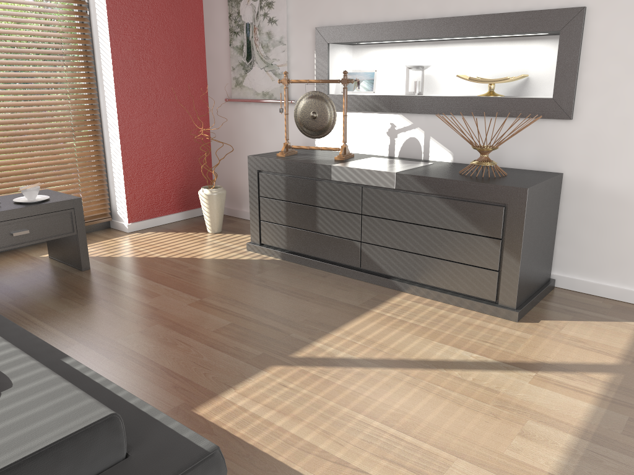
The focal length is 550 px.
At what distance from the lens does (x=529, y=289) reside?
2.59 m

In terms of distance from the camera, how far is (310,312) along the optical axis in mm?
2574

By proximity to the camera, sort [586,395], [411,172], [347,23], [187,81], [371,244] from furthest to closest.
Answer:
[187,81] → [347,23] → [371,244] → [411,172] → [586,395]

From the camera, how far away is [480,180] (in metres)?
2.49

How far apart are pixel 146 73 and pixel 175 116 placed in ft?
1.23

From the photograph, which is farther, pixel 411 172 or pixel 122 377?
pixel 411 172

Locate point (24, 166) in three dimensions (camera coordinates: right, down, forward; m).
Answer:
(-1.86, -0.45, 3.49)

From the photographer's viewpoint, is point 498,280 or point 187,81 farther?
point 187,81

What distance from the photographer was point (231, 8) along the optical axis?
12.8 feet

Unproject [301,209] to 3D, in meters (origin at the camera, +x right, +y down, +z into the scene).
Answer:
(-0.09, -0.16, 3.17)

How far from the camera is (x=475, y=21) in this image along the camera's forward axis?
2.85 metres

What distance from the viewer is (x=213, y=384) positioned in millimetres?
1969

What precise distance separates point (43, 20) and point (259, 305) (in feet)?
7.85

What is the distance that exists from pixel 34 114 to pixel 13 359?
2.45 m

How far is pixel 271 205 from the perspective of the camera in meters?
3.31

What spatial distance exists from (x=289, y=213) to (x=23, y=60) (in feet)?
6.25

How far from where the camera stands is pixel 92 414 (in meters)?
1.27

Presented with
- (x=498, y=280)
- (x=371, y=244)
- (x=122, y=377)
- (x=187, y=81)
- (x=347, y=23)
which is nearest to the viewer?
(x=122, y=377)

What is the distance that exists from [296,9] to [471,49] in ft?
3.84

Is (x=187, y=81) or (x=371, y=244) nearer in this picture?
(x=371, y=244)

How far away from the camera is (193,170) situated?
4306 mm

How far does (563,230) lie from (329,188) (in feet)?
4.03

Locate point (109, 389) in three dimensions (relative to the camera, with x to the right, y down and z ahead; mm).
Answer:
(-602, 442, 1590)
